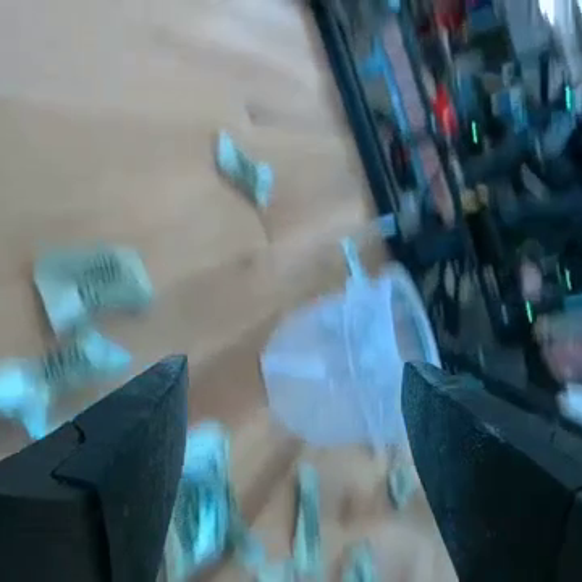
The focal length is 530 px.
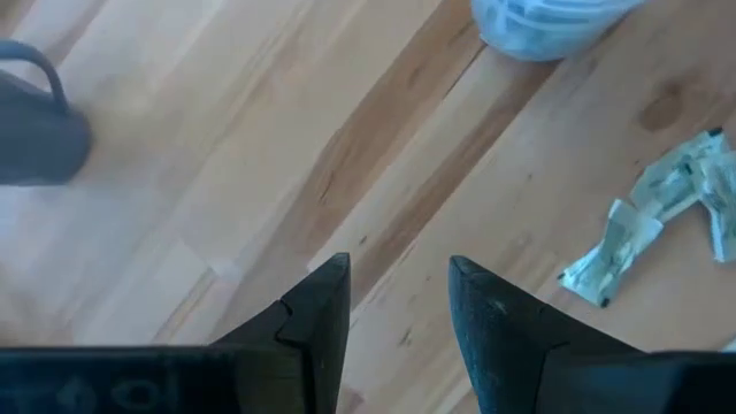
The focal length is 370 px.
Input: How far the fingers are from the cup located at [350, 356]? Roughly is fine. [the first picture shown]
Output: 18 centimetres
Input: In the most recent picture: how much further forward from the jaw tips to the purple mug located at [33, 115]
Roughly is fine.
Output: 16 centimetres
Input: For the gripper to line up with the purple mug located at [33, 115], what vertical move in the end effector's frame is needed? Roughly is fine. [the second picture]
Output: up 3 centimetres
